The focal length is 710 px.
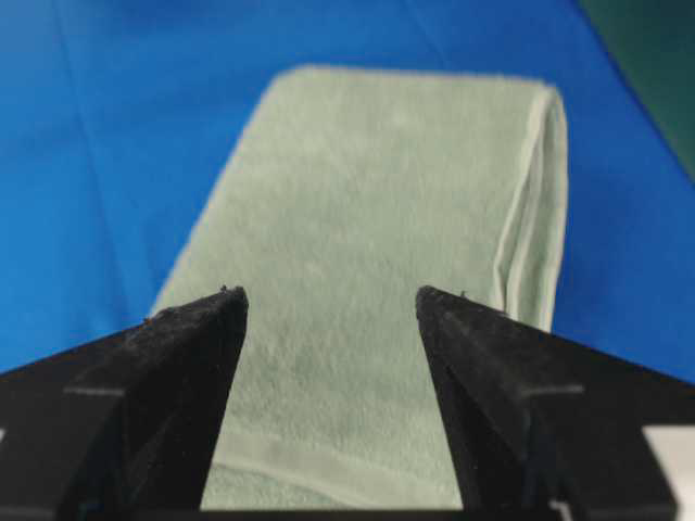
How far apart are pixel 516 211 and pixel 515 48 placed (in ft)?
0.734

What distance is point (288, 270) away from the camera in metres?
0.402

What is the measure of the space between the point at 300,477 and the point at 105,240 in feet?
0.677

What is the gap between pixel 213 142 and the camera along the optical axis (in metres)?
0.497

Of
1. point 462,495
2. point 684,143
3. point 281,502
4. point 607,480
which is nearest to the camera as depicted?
point 607,480

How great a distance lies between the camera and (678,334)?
0.431 metres

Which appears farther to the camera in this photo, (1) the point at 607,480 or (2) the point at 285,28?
(2) the point at 285,28

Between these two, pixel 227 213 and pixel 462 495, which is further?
pixel 227 213

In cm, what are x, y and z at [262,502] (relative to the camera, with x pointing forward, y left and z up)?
(33.8, 3.9, -11.1)

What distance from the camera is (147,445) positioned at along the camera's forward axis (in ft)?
0.330

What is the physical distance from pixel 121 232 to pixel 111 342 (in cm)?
36.2

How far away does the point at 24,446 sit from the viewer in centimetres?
7.8

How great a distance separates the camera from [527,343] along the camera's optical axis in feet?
0.356

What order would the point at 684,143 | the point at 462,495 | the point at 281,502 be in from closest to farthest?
the point at 462,495, the point at 281,502, the point at 684,143

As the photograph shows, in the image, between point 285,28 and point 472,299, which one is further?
point 285,28

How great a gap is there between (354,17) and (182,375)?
52.3cm

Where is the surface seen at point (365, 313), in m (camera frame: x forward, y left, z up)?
(0.394, -0.012, -0.024)

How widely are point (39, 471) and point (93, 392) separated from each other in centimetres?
1.4

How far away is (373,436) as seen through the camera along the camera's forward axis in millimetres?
349

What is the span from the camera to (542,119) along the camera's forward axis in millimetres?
417

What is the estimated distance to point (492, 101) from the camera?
438 mm

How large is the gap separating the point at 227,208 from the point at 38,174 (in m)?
0.146

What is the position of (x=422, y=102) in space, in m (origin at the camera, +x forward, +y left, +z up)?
(0.456, -0.051, 0.109)
